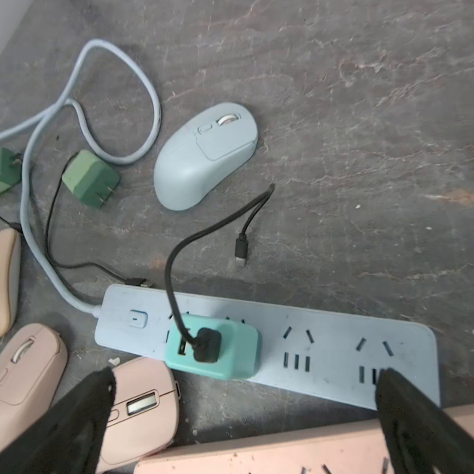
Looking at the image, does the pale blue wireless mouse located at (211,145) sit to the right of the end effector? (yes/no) no
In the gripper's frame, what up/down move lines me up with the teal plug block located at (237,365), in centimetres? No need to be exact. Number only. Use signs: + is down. 4
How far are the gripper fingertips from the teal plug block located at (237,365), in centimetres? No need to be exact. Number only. 5
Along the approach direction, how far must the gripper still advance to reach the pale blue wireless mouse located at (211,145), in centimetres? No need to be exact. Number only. 18
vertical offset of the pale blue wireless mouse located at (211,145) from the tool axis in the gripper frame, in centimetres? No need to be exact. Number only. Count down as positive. -3
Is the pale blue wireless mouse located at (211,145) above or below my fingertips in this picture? above
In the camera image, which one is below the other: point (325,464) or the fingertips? point (325,464)
